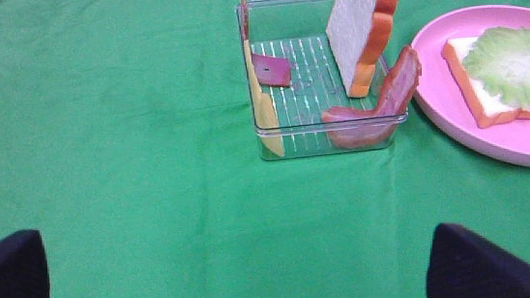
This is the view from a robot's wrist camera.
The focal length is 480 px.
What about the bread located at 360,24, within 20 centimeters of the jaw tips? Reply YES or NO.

NO

